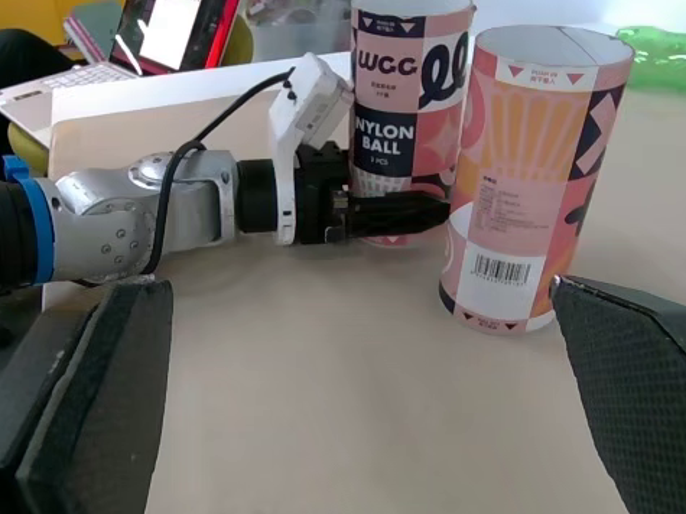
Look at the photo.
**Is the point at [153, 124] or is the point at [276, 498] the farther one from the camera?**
The point at [153, 124]

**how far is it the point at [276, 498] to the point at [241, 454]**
Around 2.7 cm

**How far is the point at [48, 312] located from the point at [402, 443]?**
Around 22.1 cm

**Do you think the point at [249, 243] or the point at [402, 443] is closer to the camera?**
The point at [402, 443]

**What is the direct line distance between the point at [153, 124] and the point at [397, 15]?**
Around 34.5 cm

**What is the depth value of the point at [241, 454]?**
Around 25.9 cm

